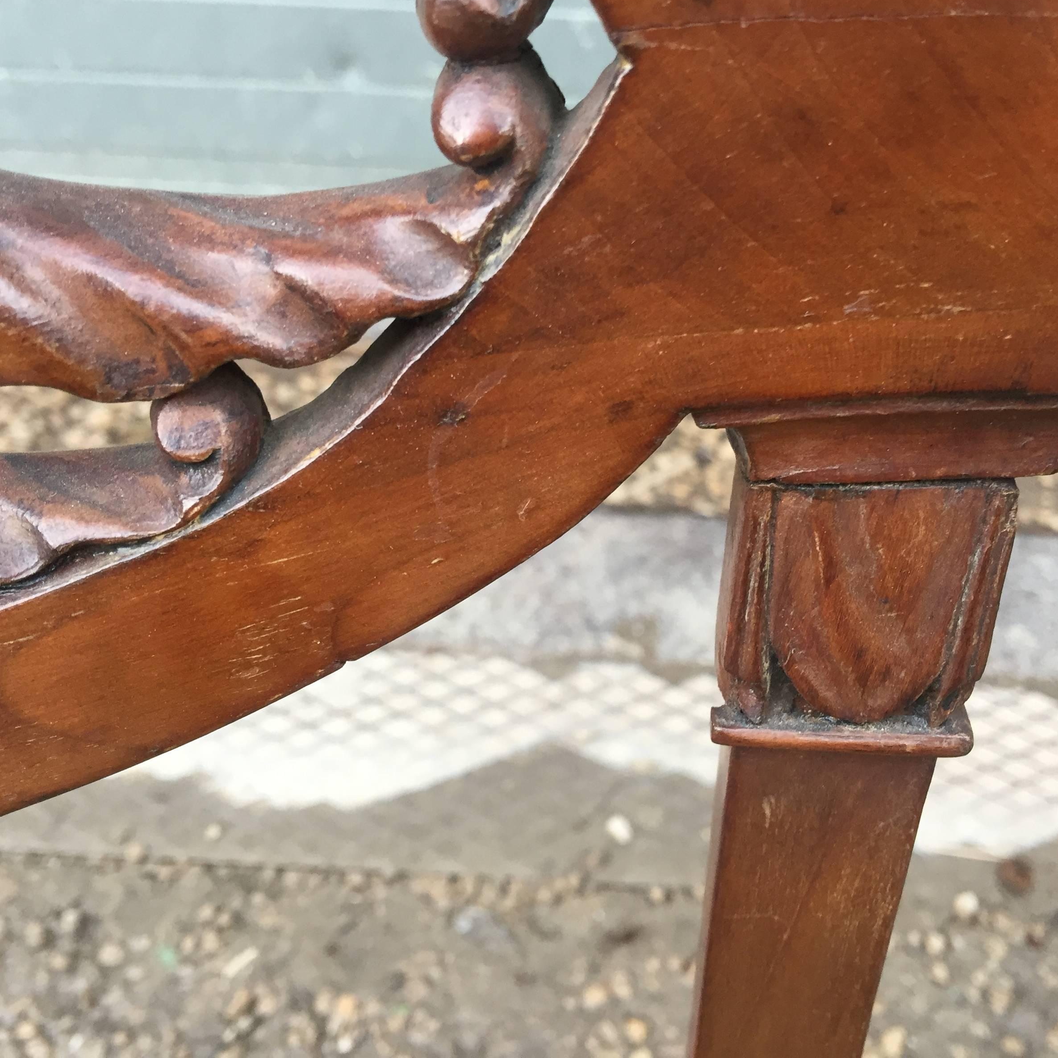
From this vantage point, how far off is the carved block at leg top?
A: 0.293 m
B: 0.166 m
A
Does the width of the carved block at leg top exceed 0.09 m?
A: Yes
B: No
B
